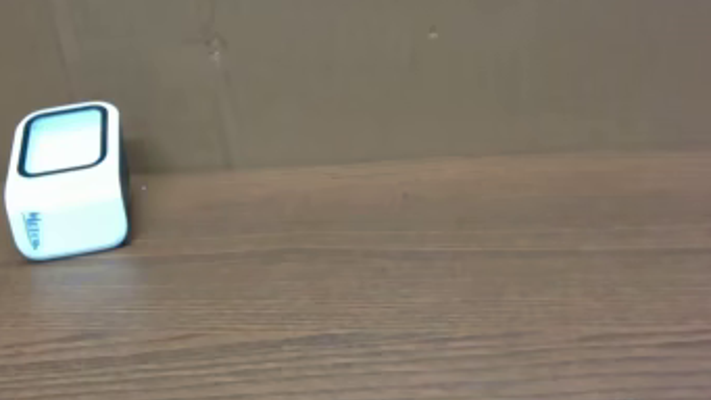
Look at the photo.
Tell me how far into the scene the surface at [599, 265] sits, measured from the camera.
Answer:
46.1 centimetres
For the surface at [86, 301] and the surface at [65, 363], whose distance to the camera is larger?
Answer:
The surface at [86, 301]
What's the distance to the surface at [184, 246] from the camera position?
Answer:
52.0 centimetres
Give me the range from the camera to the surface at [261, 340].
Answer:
40.9 centimetres
